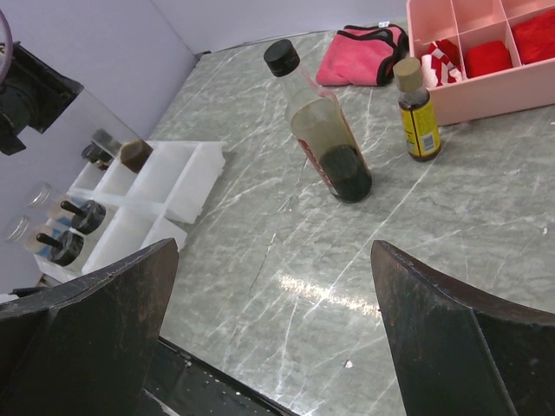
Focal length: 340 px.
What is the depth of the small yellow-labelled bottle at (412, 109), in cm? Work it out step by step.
Actual size ≈ 3.6 cm
Opposite edges: (401, 112), (431, 106)
Size in the image = √((431 − 401)² + (112 − 106)²) = 31 px
Depth = focal length × actual size ÷ size in the image = 340 × 3.6 ÷ 31 = 39.5 cm
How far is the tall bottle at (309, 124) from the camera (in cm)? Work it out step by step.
Actual size ≈ 6.0 cm
Opposite edges: (292, 133), (341, 110)
Size in the image = √((341 − 292)² + (133 − 110)²) = 54 px
Depth = focal length × actual size ÷ size in the image = 340 × 6.0 ÷ 54 = 37.8 cm
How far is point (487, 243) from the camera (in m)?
0.39
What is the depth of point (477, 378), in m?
0.07
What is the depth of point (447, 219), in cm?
42.7
